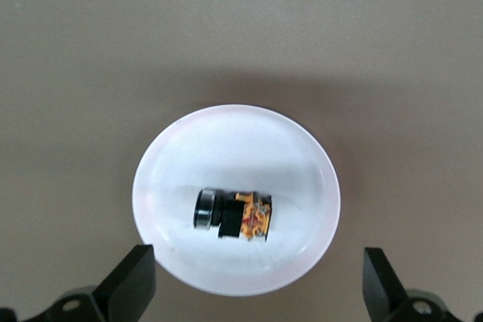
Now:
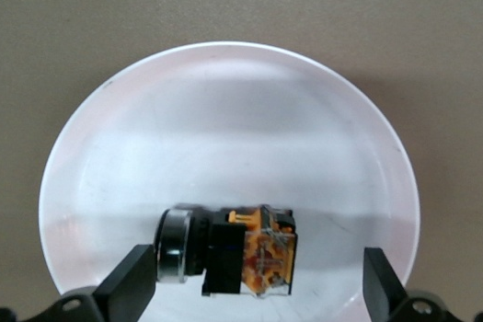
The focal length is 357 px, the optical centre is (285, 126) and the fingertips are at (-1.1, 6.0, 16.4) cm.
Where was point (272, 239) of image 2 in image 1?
[258, 209]
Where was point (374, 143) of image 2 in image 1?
[319, 161]
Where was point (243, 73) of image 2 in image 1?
[249, 119]
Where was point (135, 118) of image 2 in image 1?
[187, 138]
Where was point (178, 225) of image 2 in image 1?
[208, 199]
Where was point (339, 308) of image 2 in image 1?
[294, 255]
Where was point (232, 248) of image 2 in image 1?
[236, 212]
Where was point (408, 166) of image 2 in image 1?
[336, 180]
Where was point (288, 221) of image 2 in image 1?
[268, 201]
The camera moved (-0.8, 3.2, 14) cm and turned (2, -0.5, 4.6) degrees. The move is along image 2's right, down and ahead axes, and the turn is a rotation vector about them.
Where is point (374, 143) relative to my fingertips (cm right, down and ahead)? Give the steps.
Same point in image 1: (319, 161)
Lens distortion: small
Corrected for the turn = (319, 161) rotated by (-2, 0.5, -4.6) degrees = (325, 171)
Shift in x = 325 - 374 = -49 px
Pixels from centre = 325 - 285 = 40 px
Depth = (focal length * move right - pixels from centre * move ahead) / shift = (357 * (-0.8) - 40 * 14) / (-49) = (-285.6 - 560) / (-49) = -845.6 / (-49) = 17.3 cm
Right of the camera = (x - centre x) * depth / focal length = (374 - 285) * 17.3 / 357 = 4.3 cm
Down from the camera = (y - centre y) * depth / focal length = (143 - 126) * 17.3 / 357 = 0.8 cm
Offset = (right, down, depth) - fingertips = (4.3, 0.8, 17.3) - (-1.1, 6.0, 16.4) = (5.4, -5.2, 0.9) cm
If I closed now, would that point be between the fingertips? no
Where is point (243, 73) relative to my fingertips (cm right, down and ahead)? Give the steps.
Same point in image 1: (249, 119)
Lens distortion: small
Corrected for the turn = (249, 119) rotated by (-2, 0.5, -4.6) degrees = (252, 134)
Shift in y = 134 - 73 = 61 px
Pixels from centre = 134 - 126 = 8 px
Depth = (focal length * move down - pixels from centre * move ahead) / shift = (357 * 3.2 - 8 * 14) / 61 = (1142.4 - 112) / 61 = 1030.4 / 61 = 16.9 cm
Right of the camera = (x - centre x) * depth / focal length = (243 - 285) * 16.9 / 357 = -2.0 cm
Down from the camera = (y - centre y) * depth / focal length = (73 - 126) * 16.9 / 357 = -2.5 cm
Offset = (right, down, depth) - fingertips = (-2.0, -2.5, 16.9) - (-1.1, 6.0, 16.4) = (-0.9, -8.5, 0.5) cm
If I closed now, would that point be between the fingertips? no
